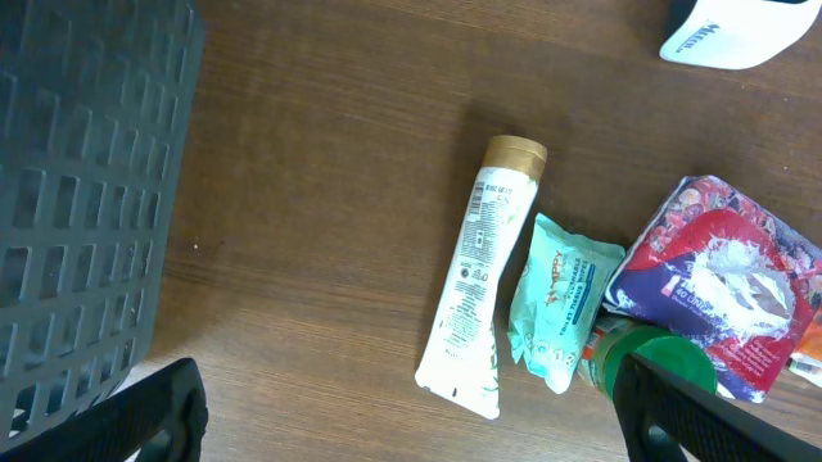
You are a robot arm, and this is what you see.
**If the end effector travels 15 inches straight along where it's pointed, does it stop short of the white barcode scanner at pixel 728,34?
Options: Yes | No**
No

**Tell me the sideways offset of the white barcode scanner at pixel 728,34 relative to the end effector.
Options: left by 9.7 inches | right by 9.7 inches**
right by 9.7 inches

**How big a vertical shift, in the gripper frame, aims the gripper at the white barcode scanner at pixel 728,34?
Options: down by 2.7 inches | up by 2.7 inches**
up by 2.7 inches

